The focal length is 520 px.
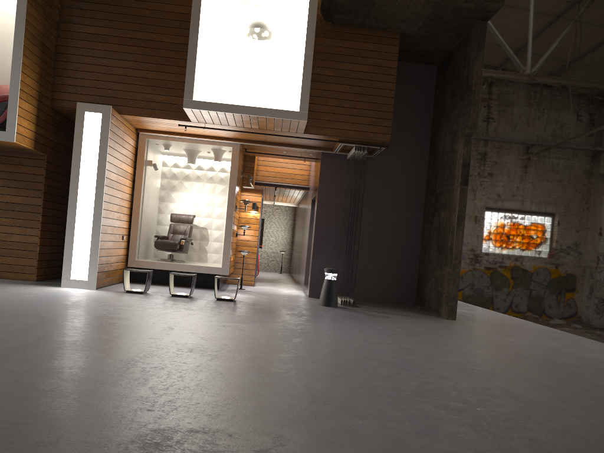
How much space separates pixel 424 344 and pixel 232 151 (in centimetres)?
611

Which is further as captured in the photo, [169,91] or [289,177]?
[289,177]

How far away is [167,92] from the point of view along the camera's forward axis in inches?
364

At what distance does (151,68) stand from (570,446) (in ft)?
28.5

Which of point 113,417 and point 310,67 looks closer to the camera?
point 113,417

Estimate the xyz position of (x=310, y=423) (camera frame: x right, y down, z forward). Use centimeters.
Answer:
(5, 98, 300)

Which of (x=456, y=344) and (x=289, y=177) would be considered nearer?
(x=456, y=344)

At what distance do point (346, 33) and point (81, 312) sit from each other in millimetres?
6614

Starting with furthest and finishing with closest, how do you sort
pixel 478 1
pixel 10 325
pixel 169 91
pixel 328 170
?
pixel 328 170 > pixel 169 91 > pixel 478 1 > pixel 10 325

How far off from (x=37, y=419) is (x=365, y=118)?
7.95 meters

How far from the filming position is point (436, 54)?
34.0 ft

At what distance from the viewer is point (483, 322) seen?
913cm

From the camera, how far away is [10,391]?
3.09 metres

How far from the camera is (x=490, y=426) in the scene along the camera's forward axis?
10.7ft

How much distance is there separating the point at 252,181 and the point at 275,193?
1.84 meters

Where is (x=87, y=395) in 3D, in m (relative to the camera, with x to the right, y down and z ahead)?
(-1.29, 0.86, 3.15)

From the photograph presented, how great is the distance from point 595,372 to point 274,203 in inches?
553

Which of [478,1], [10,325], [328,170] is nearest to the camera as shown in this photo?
[10,325]

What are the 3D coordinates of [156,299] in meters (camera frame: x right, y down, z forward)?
(-2.26, 0.74, 8.12)

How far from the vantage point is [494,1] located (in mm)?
8145

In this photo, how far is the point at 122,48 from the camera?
918 cm

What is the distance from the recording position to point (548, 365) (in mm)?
5500

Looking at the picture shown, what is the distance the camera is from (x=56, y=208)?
32.0 feet
